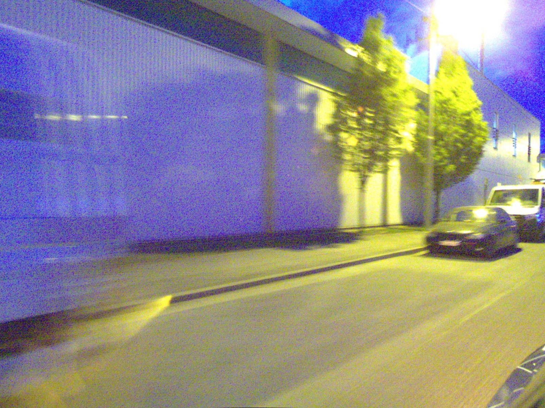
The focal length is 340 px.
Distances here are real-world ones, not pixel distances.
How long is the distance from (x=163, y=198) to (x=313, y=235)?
5983 millimetres

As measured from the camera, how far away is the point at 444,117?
1743 centimetres

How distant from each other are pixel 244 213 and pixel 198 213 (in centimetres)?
176

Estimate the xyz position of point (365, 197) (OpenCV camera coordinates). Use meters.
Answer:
(4.43, -0.30, 16.48)

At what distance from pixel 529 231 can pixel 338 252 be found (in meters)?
9.41

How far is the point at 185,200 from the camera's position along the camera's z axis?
9.87 meters

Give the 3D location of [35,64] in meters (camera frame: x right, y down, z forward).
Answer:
(-1.54, -0.87, 2.11)

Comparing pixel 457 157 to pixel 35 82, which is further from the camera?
pixel 457 157

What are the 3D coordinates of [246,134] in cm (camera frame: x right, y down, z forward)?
(-88, -227, 1135)

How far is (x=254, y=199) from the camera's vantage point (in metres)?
11.7

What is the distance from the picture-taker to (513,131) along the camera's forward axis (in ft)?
113

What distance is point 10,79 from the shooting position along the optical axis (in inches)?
78.9

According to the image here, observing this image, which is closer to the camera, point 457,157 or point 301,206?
point 301,206

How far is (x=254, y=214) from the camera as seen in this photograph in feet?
38.4

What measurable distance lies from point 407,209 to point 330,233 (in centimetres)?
818

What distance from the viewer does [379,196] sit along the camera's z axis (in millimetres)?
17375

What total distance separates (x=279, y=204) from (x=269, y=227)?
3.23 feet

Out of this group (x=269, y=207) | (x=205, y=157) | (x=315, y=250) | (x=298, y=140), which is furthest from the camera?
(x=298, y=140)

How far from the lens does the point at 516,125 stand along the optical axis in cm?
3594

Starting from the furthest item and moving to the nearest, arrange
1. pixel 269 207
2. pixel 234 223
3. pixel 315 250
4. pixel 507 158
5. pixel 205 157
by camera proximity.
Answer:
pixel 507 158 → pixel 269 207 → pixel 234 223 → pixel 205 157 → pixel 315 250

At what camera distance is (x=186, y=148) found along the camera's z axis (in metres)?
9.83

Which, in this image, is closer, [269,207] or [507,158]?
[269,207]

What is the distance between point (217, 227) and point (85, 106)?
27.1 feet
